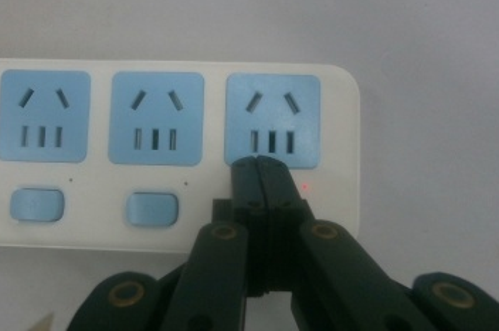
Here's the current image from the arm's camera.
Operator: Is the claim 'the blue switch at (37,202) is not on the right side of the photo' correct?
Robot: yes
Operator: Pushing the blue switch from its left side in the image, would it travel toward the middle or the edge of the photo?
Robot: the middle
